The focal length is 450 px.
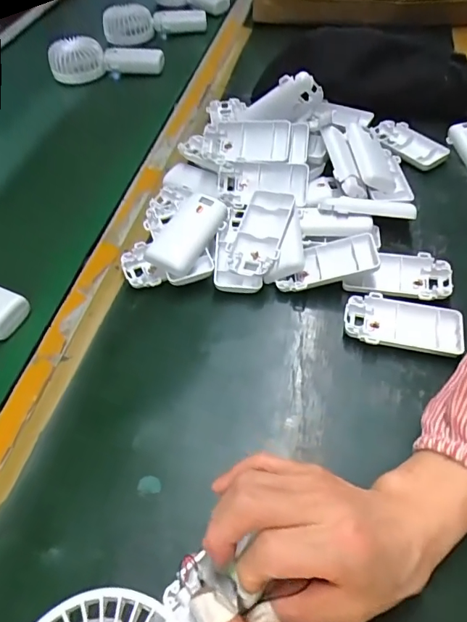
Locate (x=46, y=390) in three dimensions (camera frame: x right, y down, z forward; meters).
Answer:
(-0.155, 0.066, 0.371)

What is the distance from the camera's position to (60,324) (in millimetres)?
417

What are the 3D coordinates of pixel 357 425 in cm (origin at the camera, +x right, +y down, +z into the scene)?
(9.4, 8.7, 33.8)

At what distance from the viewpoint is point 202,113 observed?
635 mm

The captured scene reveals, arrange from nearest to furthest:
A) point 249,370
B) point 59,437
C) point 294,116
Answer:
point 59,437, point 249,370, point 294,116

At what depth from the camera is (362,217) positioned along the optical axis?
445 mm

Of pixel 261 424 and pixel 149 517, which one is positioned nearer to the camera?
pixel 149 517

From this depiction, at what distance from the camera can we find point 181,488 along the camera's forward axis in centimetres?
31.8

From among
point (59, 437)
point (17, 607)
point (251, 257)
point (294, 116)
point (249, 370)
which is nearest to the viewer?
point (17, 607)

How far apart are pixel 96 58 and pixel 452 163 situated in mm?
597

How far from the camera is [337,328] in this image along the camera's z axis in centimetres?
39.7

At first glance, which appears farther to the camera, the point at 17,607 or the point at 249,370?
the point at 249,370

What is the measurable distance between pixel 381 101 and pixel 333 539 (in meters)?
0.629

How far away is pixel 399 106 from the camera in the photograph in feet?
2.167

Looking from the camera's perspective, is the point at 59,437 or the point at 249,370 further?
the point at 249,370

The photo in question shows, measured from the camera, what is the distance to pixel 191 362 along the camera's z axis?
0.380 m

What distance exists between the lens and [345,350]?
1.253 feet

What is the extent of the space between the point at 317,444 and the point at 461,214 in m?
0.317

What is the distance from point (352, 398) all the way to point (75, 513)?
21.9 cm

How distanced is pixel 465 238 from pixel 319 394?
0.818 ft

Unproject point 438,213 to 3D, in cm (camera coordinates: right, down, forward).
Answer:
(22.0, -10.5, 48.2)

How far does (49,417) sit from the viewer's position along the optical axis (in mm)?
350

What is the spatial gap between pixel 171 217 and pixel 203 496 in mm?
276
